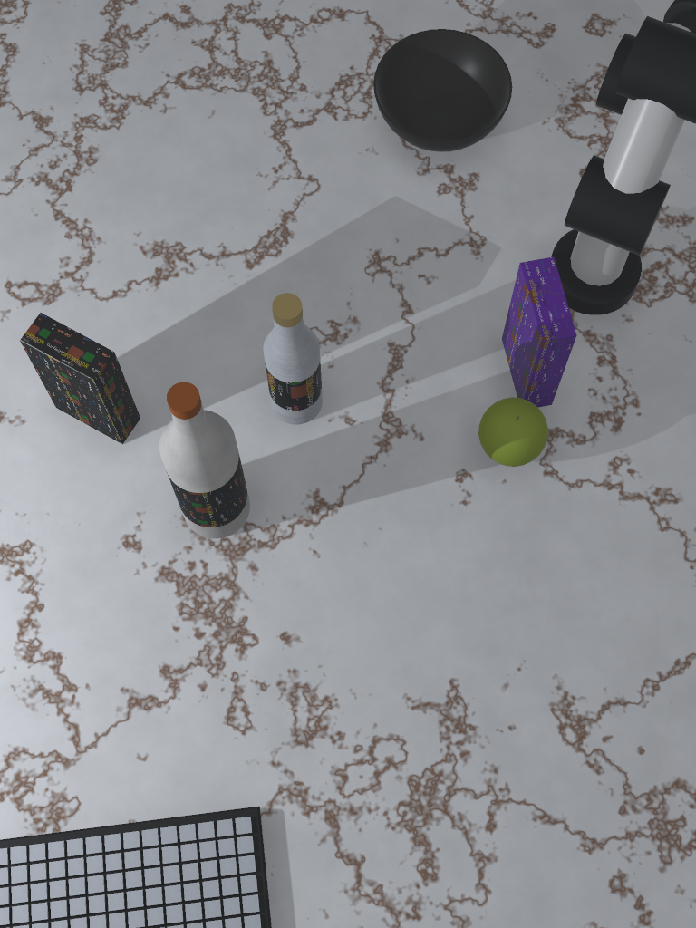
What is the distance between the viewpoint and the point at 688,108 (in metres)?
1.28

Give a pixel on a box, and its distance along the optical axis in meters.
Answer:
(538,332), 1.315 meters

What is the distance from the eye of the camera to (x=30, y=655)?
4.501 feet

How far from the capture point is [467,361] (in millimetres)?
1498

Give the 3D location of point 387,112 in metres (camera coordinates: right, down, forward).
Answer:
(0.049, -0.439, 1.589)

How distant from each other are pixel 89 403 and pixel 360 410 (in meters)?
0.31

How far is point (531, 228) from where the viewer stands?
1563 millimetres

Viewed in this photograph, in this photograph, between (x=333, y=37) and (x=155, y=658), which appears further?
(x=333, y=37)

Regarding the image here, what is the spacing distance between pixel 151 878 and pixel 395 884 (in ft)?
0.81

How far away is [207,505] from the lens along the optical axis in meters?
1.31

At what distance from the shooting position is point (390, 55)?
5.196 feet

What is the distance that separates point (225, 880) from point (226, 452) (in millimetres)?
429

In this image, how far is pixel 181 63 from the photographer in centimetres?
165.5

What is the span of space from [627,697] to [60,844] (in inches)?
23.95

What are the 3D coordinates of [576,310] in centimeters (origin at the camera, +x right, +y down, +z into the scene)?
(27.3, -18.3, 151.4)

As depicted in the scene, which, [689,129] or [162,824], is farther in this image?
[689,129]

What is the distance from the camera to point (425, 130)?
5.285ft

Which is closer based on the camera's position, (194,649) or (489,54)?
(194,649)
